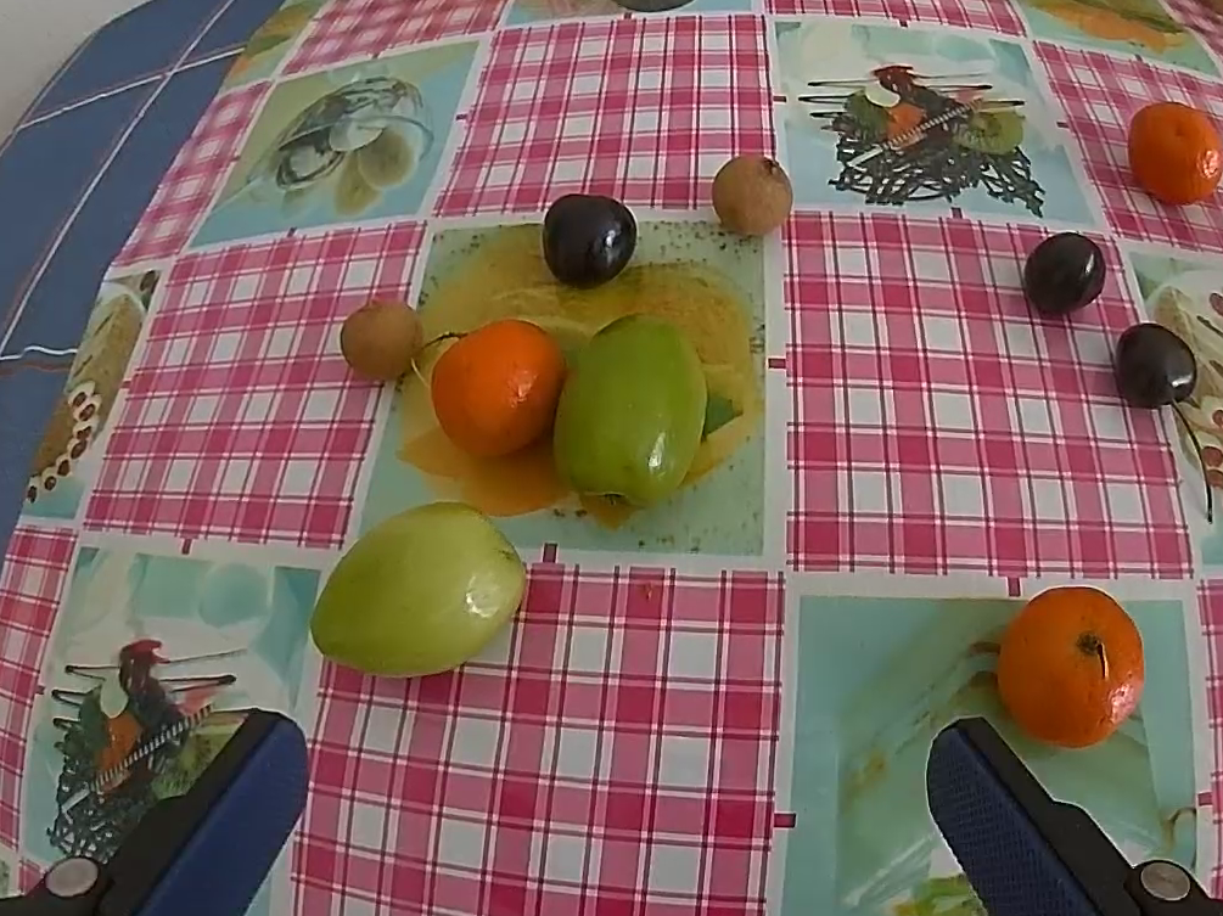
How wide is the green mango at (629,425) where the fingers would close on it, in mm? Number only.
35

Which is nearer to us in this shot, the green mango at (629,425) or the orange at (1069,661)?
orange

